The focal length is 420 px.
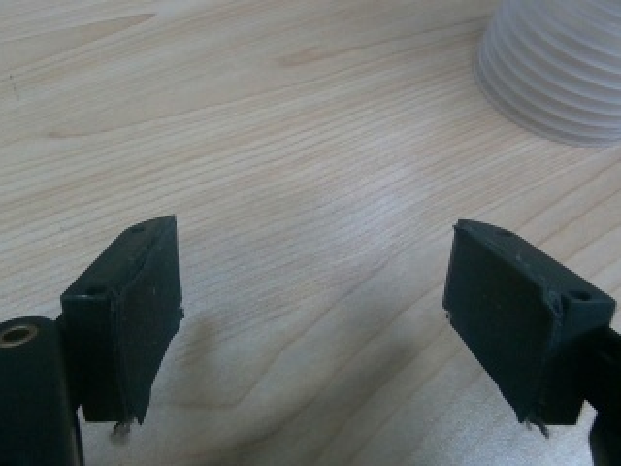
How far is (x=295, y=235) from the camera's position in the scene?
12.9cm

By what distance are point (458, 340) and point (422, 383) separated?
0.054 feet

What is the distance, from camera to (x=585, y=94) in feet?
0.464

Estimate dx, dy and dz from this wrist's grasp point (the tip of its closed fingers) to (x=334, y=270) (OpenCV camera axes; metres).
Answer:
(0.007, 0.003, 0.011)

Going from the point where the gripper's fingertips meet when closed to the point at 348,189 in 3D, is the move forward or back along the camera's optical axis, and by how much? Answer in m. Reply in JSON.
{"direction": "forward", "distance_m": 0.026}

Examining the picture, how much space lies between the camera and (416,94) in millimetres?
166

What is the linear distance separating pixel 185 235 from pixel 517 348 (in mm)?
91

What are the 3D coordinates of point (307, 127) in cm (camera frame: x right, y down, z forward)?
(-0.1, -3.8, 15.3)

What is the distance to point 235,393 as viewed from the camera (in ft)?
0.344

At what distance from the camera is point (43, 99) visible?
0.484ft

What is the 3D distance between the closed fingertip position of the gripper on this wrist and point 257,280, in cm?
1.8

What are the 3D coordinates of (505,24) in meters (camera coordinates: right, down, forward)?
(0.068, -0.073, 0.153)

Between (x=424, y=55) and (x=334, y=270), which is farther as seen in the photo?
(x=424, y=55)

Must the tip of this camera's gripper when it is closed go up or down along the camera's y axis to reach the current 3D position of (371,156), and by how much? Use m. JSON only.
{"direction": "up", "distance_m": 0.034}

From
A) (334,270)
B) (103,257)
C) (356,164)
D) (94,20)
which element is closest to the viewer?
(103,257)

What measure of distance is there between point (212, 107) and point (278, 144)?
0.098ft

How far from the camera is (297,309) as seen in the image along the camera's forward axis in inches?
4.63

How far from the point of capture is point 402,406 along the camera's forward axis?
108mm

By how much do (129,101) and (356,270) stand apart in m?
0.103

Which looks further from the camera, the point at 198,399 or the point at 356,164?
the point at 356,164

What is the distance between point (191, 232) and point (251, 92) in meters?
0.064

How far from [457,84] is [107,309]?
15.7 centimetres

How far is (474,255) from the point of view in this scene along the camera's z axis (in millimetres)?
90

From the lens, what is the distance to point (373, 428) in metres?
0.105

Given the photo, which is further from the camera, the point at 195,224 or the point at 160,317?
the point at 195,224

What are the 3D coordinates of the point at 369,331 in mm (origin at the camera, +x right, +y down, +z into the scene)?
(16, 27, 117)

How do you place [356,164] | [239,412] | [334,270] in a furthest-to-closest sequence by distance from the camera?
1. [356,164]
2. [334,270]
3. [239,412]
